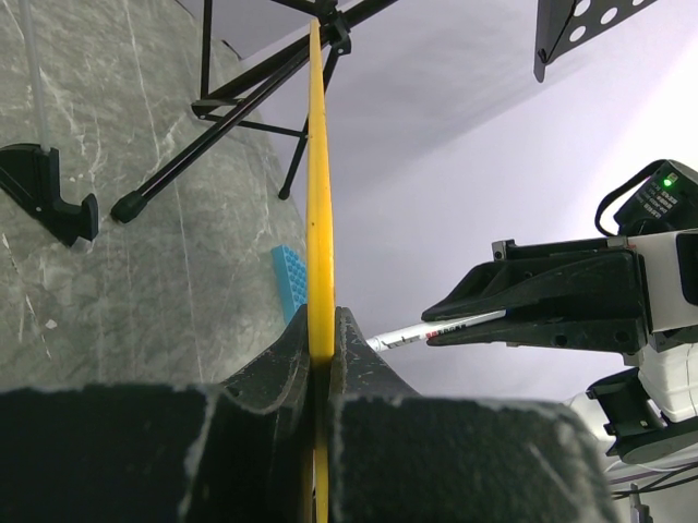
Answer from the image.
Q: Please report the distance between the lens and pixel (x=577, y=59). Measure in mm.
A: Approximately 754 millimeters.
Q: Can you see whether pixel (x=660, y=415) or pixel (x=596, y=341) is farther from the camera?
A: Pixel (x=660, y=415).
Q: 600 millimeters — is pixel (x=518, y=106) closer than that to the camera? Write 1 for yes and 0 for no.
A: 0
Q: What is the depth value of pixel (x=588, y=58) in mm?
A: Approximately 750 millimeters.
